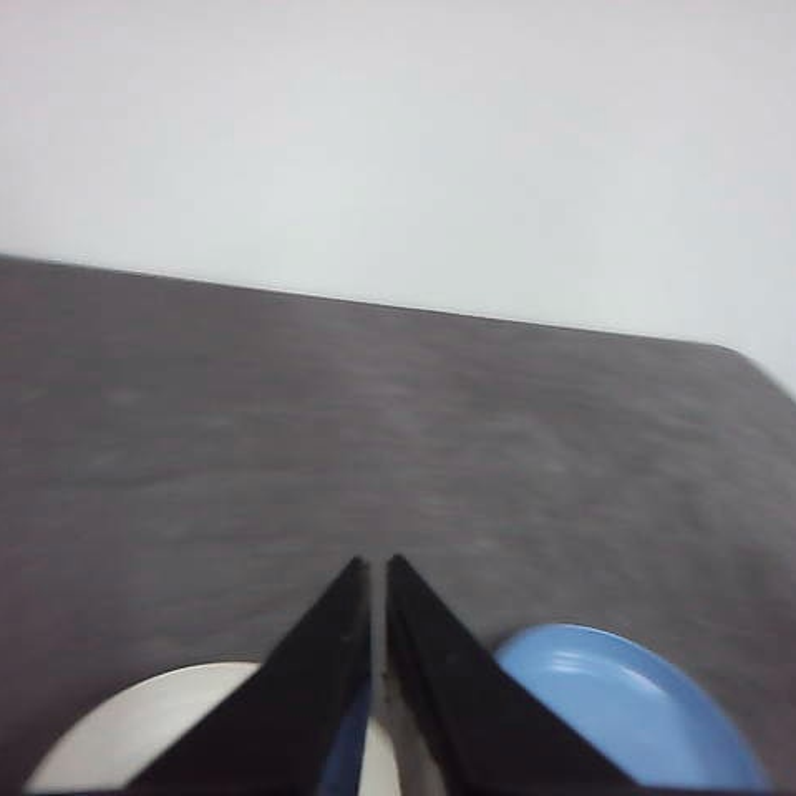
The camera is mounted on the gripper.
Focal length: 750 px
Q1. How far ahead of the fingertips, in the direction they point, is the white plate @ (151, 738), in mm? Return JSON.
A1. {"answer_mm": 206}

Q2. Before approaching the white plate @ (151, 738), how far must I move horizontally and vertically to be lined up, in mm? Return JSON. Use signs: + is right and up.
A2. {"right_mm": -121, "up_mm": -236}

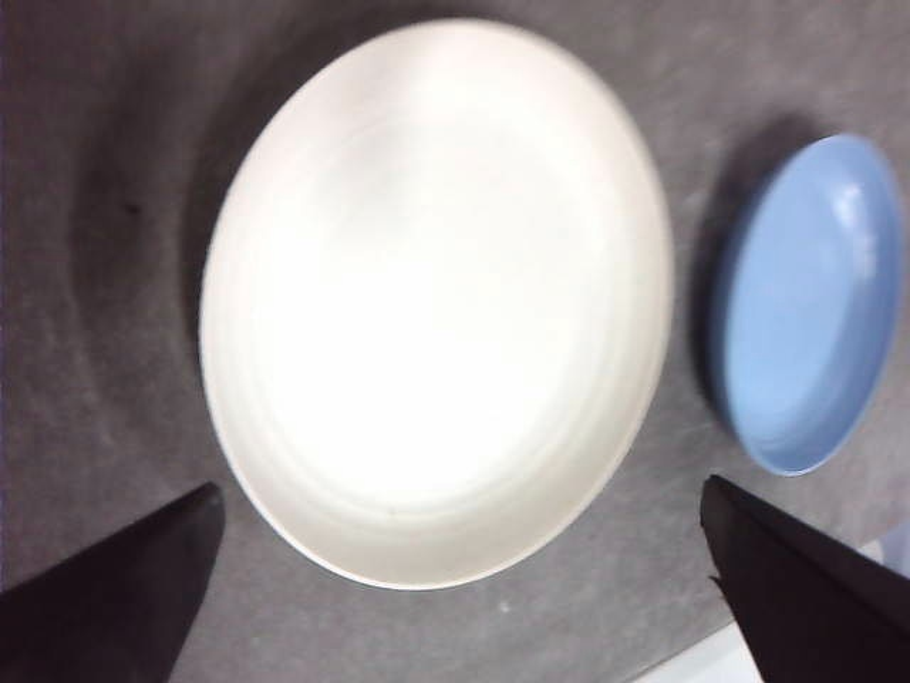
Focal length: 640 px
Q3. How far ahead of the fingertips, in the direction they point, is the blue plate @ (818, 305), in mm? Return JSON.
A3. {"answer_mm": 291}

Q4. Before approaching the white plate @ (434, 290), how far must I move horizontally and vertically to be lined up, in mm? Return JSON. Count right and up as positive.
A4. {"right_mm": -13, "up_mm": 1}

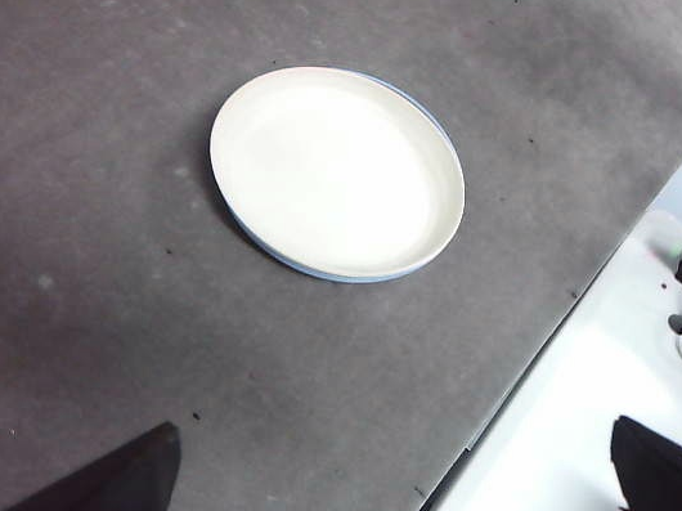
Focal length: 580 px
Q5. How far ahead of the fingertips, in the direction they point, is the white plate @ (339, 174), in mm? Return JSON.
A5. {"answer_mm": 383}

